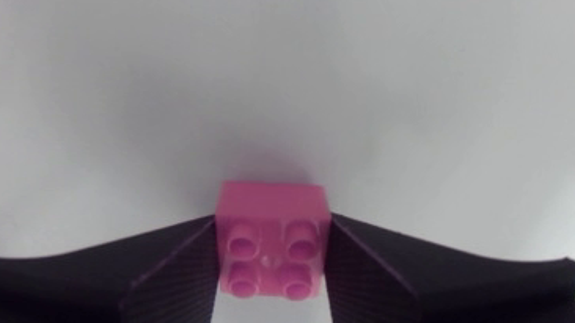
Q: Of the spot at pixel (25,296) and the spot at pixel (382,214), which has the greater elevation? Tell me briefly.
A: It's the spot at pixel (25,296).
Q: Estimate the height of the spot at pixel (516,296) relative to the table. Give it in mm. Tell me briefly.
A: It's 76 millimeters up.
